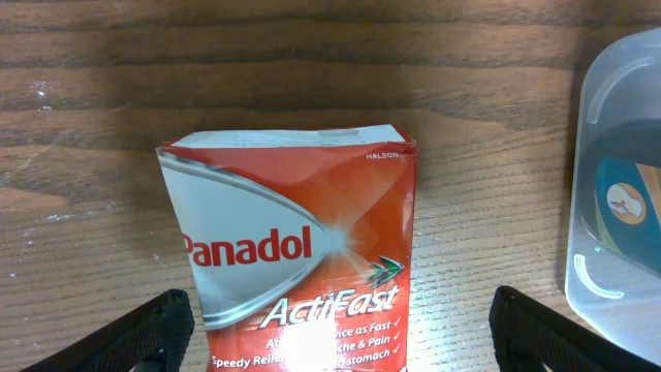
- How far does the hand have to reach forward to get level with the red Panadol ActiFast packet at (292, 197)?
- 0.007 m
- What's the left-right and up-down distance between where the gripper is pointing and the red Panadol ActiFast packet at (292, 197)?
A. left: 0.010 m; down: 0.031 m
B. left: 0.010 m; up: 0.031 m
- B
